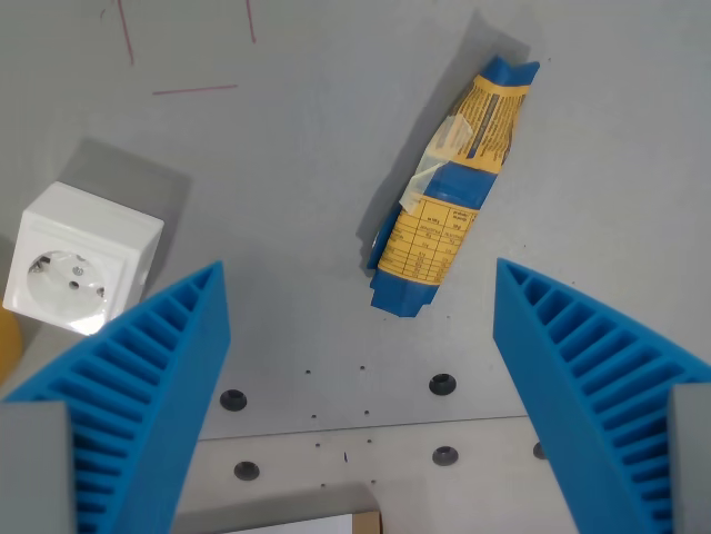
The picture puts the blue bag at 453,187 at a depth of 36.2 centimetres.
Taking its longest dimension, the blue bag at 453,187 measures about 14.7 centimetres.
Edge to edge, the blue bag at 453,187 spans 4.1 centimetres.
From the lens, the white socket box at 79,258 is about 36.6 centimetres away.
